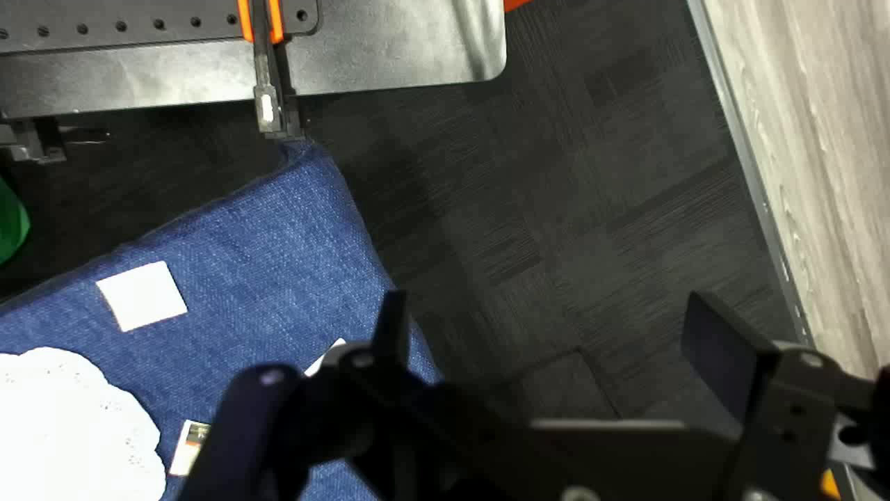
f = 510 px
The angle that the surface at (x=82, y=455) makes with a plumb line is 86 degrees.
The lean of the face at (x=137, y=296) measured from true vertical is 88 degrees.
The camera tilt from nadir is 14 degrees.
